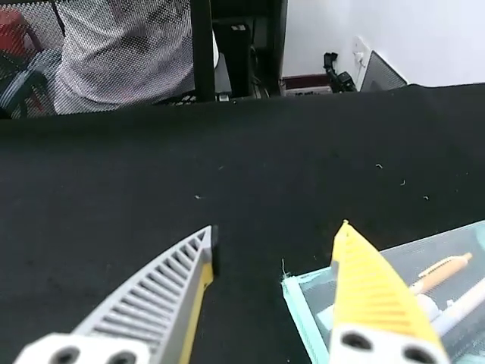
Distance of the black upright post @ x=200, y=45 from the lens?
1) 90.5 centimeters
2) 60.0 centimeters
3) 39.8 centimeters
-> 2)
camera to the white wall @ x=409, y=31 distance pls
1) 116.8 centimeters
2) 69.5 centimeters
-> 1)
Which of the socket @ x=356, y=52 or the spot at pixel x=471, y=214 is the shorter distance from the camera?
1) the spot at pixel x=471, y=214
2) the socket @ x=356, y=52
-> 1)
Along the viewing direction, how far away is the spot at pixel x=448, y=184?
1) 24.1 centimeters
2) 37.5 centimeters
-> 2)
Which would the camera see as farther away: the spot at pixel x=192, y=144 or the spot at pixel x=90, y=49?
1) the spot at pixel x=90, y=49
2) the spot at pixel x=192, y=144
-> 1)
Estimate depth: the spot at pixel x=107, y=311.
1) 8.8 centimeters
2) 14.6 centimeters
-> 1)
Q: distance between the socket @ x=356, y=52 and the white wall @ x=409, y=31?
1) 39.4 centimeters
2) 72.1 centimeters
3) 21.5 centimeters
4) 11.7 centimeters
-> 1)
